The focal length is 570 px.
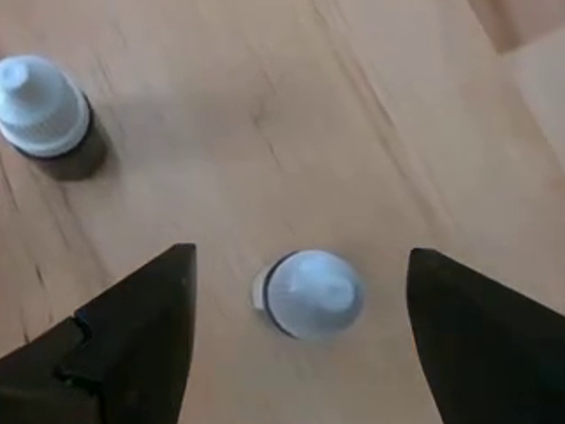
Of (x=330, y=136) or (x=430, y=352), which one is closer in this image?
(x=430, y=352)

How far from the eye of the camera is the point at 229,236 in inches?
5.79

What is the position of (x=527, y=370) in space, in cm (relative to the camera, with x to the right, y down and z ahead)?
(3.0, 1.9, 7.2)

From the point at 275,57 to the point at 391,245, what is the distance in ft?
0.198

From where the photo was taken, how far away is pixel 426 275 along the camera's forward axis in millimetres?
99

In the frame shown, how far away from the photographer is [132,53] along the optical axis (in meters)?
0.150

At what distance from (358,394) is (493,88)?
0.093m

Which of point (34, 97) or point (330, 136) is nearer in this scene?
point (34, 97)

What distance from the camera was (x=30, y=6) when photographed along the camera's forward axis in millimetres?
148

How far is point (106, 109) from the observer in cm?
14.7

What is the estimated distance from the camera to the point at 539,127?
16.5 centimetres

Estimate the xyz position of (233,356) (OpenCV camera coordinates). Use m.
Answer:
(-0.012, 0.035, 0.143)

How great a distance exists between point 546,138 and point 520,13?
0.039 metres

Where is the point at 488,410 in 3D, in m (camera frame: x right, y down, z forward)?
(0.028, 0.027, 0.081)

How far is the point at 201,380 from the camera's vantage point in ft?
0.462

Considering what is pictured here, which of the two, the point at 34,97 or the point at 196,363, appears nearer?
the point at 34,97

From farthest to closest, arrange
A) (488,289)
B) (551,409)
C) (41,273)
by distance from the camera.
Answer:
(41,273), (488,289), (551,409)

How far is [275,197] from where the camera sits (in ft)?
0.494

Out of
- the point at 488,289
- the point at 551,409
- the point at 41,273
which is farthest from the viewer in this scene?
the point at 41,273

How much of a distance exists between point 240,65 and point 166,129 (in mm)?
27

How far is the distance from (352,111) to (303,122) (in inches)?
0.56

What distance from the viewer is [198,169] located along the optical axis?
14.8 centimetres

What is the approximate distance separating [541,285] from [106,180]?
11.9 cm
